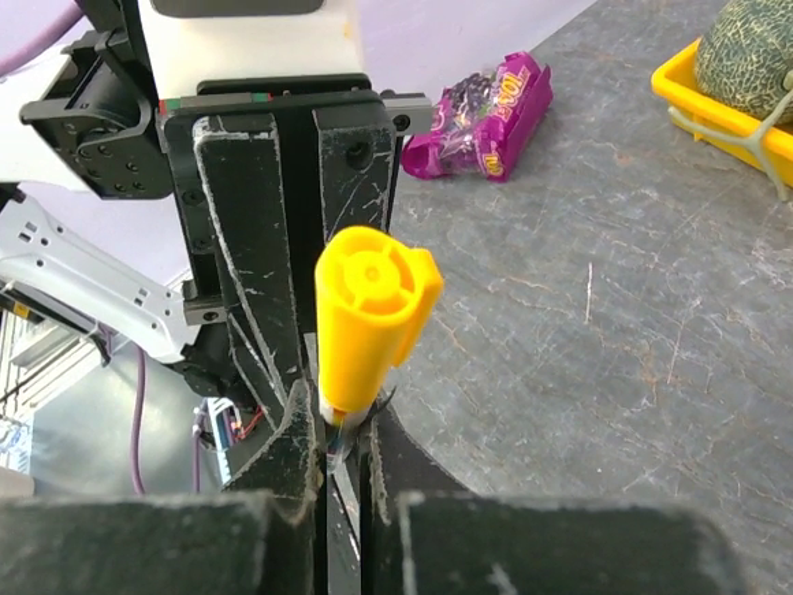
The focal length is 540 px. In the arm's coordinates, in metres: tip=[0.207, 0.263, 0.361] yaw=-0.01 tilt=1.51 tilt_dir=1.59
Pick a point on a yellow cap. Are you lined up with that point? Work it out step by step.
Yellow cap: pixel (378, 286)
Where the gripper would land, going straight down: (563, 587)
Error right in the image ~ 0.040 m (measured in the arm's xy plane; from this camera angle, the point appears left of the landing spot)
Error up in the image ~ -0.026 m (measured in the arm's xy plane; from this camera angle, the point appears above the landing spot)
Image right, in the arm's axes = (cos(yaw), sin(yaw)) = (cos(-0.01), sin(-0.01)) = (1.000, -0.010)
Image up, in the arm's axes = (-sin(yaw), cos(yaw)) = (0.010, 1.000)
Move = error right * image right + error up * image up = 0.040 * (1.000, -0.010) + (-0.026) * (0.010, 1.000) = (0.040, -0.026) m
Target = tip + move = (0.207, 0.263) + (0.040, -0.026) = (0.247, 0.237) m
Length of the move = sqrt(0.040**2 + (-0.026)**2) = 0.048 m
Lined up (within 0.02 m)? 0.048 >= 0.02, so no
